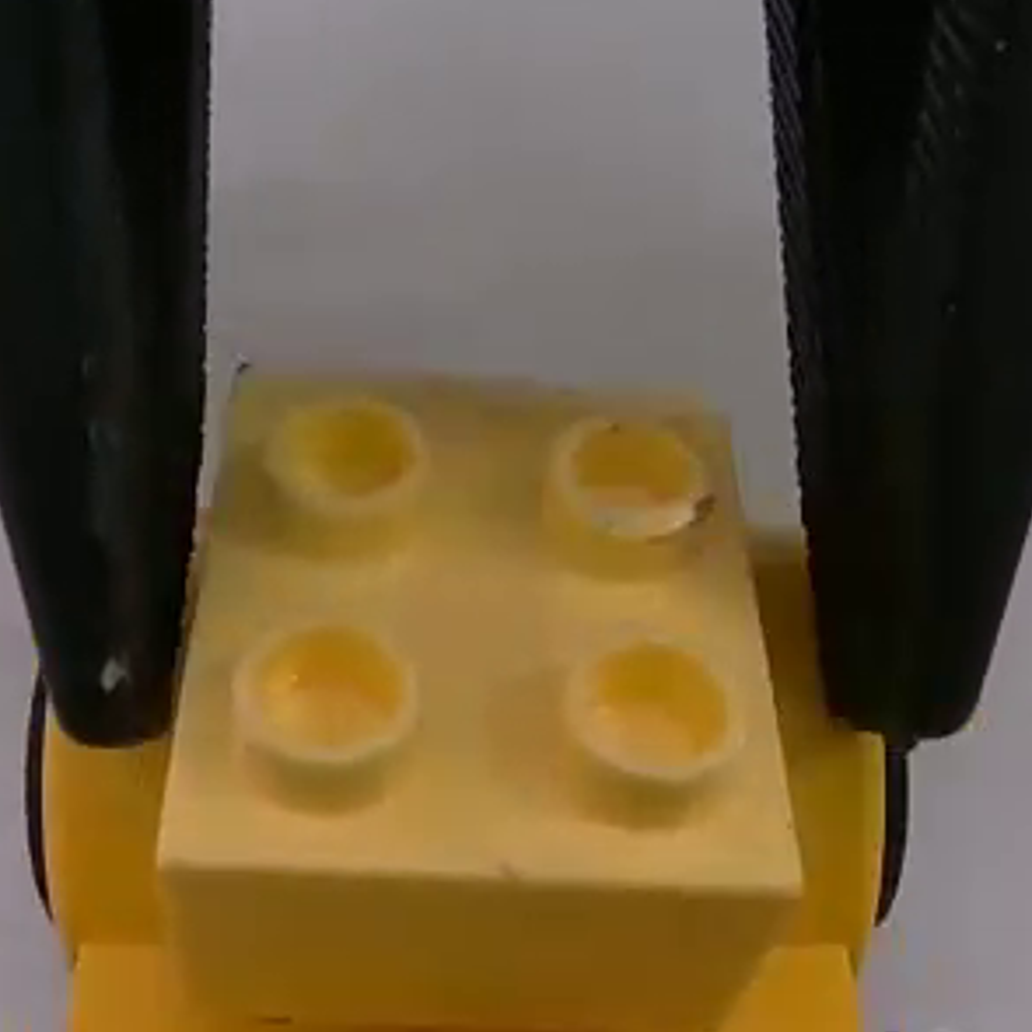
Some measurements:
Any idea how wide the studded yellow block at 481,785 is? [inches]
1.3 inches, roughly.
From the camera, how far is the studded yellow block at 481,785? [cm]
Roughly 7.3 centimeters from the viewpoint.
